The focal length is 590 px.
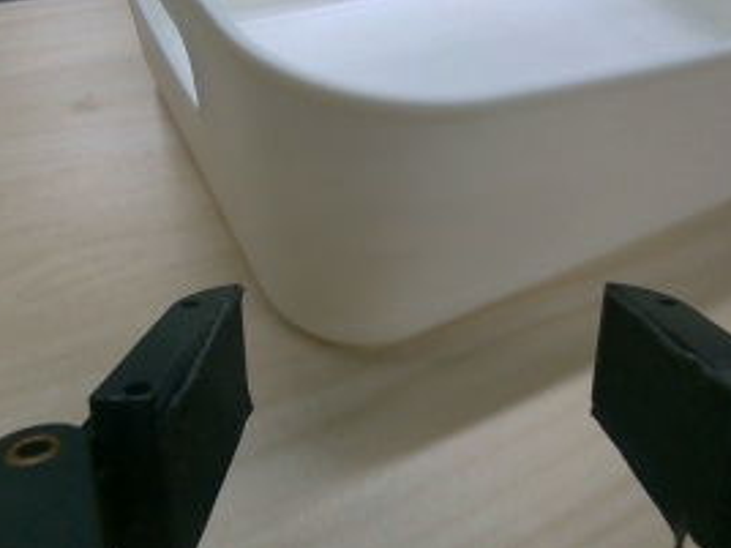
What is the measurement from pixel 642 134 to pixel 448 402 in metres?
0.09

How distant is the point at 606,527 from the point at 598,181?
0.295ft

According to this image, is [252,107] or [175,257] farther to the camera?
[175,257]

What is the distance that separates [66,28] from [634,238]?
25.1 centimetres

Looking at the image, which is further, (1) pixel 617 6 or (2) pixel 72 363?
(1) pixel 617 6

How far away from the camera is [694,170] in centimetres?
17.0

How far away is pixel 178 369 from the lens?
7.4 cm

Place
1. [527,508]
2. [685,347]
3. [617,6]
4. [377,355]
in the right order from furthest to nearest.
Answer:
1. [617,6]
2. [377,355]
3. [527,508]
4. [685,347]

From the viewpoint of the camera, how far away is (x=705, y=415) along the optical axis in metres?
0.07

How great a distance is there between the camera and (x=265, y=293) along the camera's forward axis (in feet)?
0.59

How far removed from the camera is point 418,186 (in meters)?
0.11

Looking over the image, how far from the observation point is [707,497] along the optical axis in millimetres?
70

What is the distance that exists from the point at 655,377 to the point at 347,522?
94mm

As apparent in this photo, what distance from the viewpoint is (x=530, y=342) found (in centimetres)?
18.4

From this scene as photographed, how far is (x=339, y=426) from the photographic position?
16.3 centimetres

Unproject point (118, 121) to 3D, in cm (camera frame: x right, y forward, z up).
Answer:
(-9.5, 22.9, 5.9)

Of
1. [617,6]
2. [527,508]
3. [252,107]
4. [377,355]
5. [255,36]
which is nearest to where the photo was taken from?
[252,107]

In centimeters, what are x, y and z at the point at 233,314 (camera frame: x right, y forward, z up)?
(-2.0, 9.1, -0.6)

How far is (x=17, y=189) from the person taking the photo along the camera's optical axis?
20.4 cm

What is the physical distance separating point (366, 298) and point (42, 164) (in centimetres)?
13.7

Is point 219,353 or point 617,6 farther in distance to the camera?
point 617,6

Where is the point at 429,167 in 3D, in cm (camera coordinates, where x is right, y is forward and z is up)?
(1.1, 10.5, 1.9)

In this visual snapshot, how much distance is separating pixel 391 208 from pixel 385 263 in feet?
0.07
